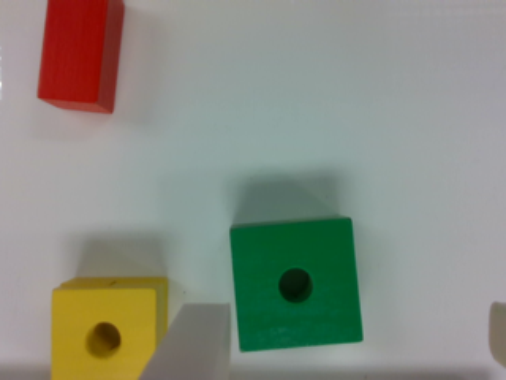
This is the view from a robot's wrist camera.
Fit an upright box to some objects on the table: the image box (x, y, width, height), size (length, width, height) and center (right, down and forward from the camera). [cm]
1. green block: [231, 217, 131, 135]; [5.6, 5.5, 2.9]; [1.9, 4.3, 23.5] cm

